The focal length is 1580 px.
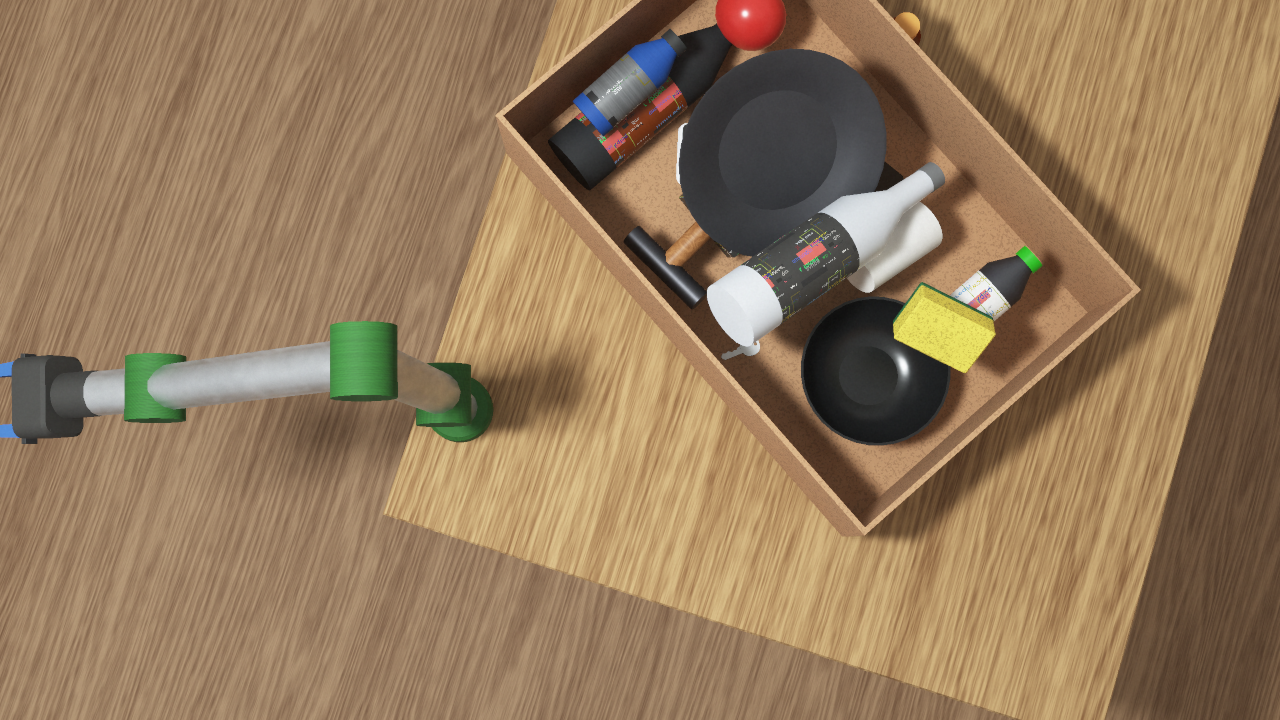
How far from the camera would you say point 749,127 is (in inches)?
66.89

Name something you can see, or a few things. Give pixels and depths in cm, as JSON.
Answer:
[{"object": "key", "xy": [743, 350], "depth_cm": 184.9}, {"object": "bottle", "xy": [629, 82], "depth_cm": 175.0}]

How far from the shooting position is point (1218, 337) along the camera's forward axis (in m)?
2.728

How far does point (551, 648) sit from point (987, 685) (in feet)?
3.313

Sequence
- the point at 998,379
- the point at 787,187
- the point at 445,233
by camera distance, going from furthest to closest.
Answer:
1. the point at 445,233
2. the point at 998,379
3. the point at 787,187

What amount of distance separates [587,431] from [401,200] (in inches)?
40.61

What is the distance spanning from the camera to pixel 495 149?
2.754m

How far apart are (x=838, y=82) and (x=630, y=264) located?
0.971 feet

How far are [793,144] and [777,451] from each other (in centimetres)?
34.0

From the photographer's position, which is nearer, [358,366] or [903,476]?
[358,366]

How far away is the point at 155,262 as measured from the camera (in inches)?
107.23

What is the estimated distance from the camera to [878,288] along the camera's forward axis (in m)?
1.863

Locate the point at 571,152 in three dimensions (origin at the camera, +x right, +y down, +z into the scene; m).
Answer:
(-0.078, -0.237, 1.800)

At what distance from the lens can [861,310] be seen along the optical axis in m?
1.825

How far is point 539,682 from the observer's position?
2.646m

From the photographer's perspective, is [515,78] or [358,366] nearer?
[358,366]

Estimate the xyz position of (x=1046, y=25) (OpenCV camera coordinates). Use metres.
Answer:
(0.491, -0.404, 1.906)

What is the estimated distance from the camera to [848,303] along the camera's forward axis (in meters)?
1.802
